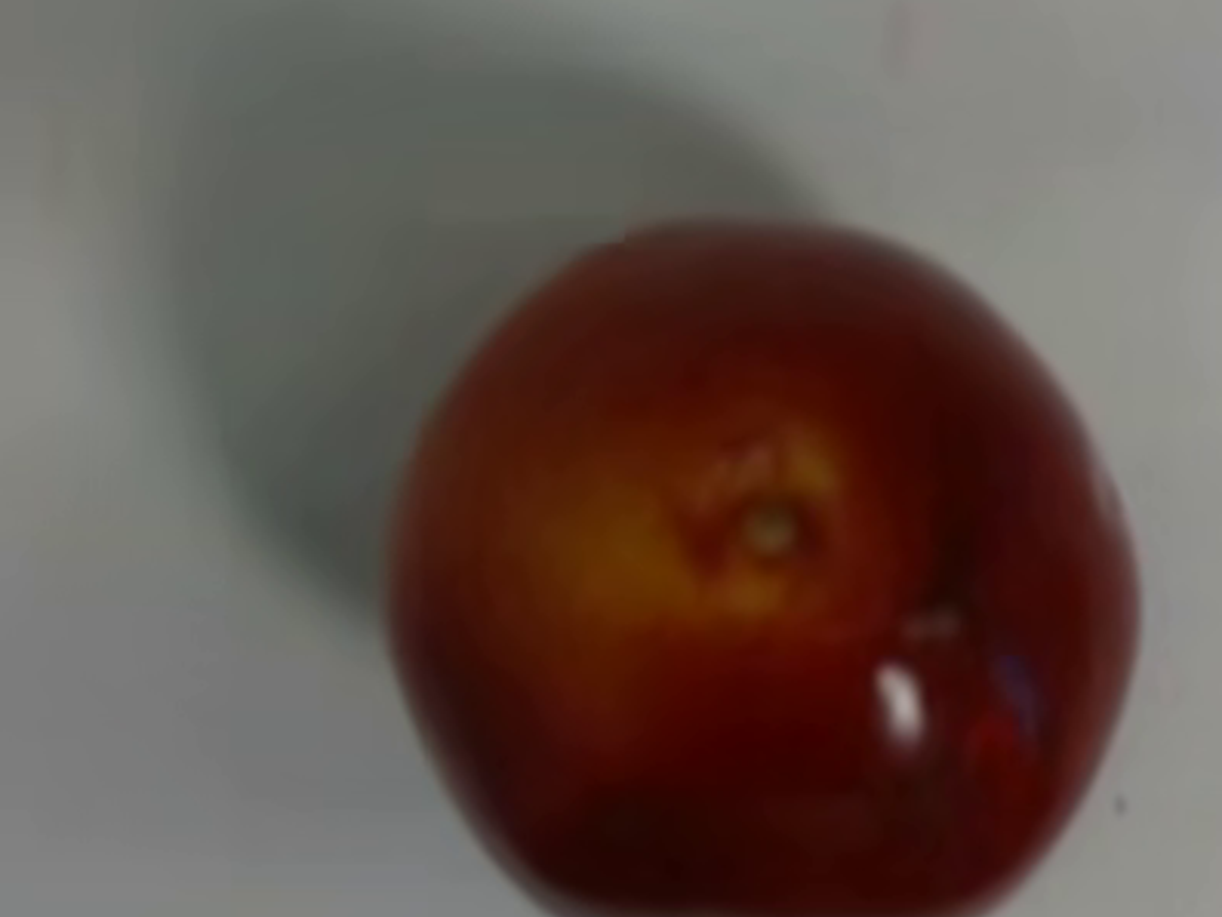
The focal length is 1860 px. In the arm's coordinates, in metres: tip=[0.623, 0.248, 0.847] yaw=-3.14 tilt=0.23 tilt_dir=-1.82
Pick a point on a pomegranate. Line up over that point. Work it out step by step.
Pomegranate: pixel (764, 576)
Going straight down, the gripper lands at: (665, 723)
Gap right in the picture ≈ 0.008 m
Gap up in the picture ≈ 0.012 m
Picture right, in the arm's axes = (cos(yaw), sin(yaw)) = (cos(-3.14), sin(-3.14)) = (-1.000, -0.002)
Picture up, in the arm's axes = (-sin(yaw), cos(yaw)) = (0.002, -1.000)
Move = gap right × picture right + gap up × picture up = 0.008 × (-1.000, -0.002) + 0.012 × (0.002, -1.000) = (-0.008, -0.012) m
Target = tip + move = (0.623, 0.248) + (-0.008, -0.012) = (0.615, 0.236) m
Distance to move = √((-0.008)² + (-0.012)²) = 0.014 m
Lined up before moving (within 0.02 m)? 0.014 < 0.02, so yes
